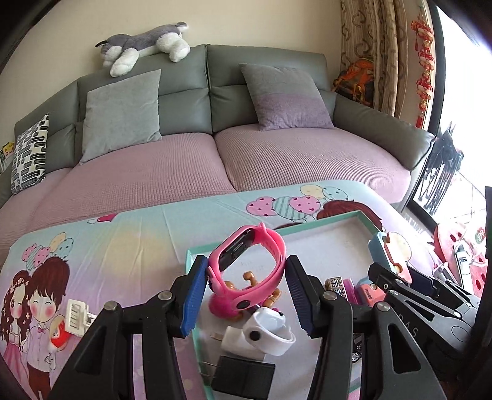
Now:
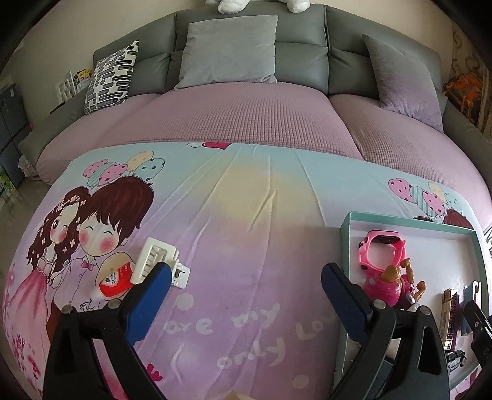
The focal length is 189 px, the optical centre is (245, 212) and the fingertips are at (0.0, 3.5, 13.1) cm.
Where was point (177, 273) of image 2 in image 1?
[89, 319]
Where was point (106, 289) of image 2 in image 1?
[55, 341]
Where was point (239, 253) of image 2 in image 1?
[125, 298]
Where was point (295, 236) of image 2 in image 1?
[159, 277]
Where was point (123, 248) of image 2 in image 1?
[59, 311]
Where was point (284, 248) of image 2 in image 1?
[151, 288]
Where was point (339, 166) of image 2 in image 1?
[197, 209]
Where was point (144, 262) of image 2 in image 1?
[69, 316]
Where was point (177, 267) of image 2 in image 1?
[87, 315]
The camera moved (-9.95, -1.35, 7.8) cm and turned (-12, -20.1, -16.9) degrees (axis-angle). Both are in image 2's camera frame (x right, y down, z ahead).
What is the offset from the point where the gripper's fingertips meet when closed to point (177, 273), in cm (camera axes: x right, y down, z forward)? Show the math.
In image 1: (89, 319)
Lens distortion: too large to triangulate
Depth by eye ≈ 16.6 cm
Right of the camera ≈ -6.4 cm
Down from the camera ≈ 5.8 cm
Offset = (right, down, depth) − fingertips = (-6.4, 5.8, 16.6) − (0.0, 3.5, 13.1) = (-6.4, 2.3, 3.5) cm
If I closed now, would that point be between the fingertips? no
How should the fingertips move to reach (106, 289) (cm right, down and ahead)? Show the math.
In image 1: (55, 341)
Lens distortion: too large to triangulate
Depth by eye ≈ 15.2 cm
Right of the camera ≈ -15.0 cm
Down from the camera ≈ 8.3 cm
Offset = (right, down, depth) − fingertips = (-15.0, 8.3, 15.2) − (0.0, 3.5, 13.1) = (-15.0, 4.8, 2.1) cm
If I closed now, would that point be between the fingertips? no
